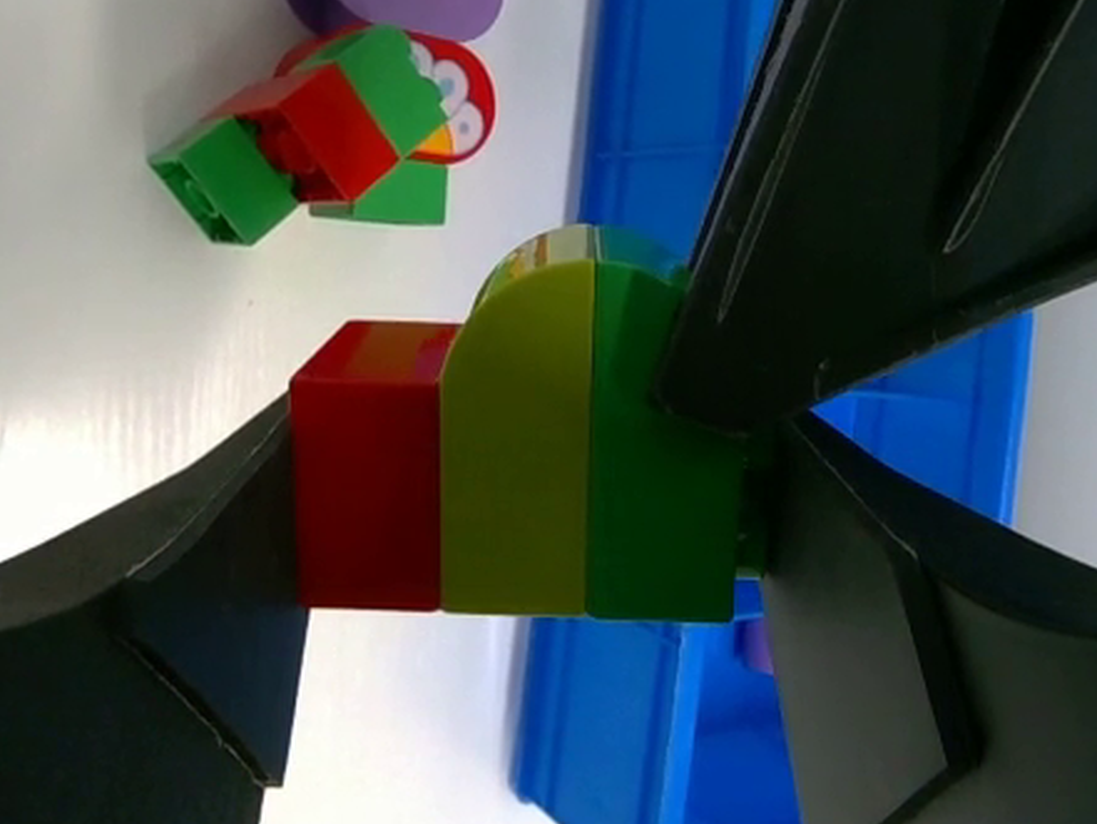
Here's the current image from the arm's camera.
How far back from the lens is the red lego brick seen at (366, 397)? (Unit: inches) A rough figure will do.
about 5 inches
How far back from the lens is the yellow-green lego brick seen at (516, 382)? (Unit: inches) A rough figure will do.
about 5 inches
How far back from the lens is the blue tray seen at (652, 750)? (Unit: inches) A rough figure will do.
about 12 inches
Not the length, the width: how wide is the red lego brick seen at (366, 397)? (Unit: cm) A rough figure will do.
about 2 centimetres
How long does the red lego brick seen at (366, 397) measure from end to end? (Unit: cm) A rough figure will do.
about 4 centimetres
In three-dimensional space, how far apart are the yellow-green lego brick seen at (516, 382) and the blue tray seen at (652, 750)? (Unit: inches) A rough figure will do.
about 10 inches
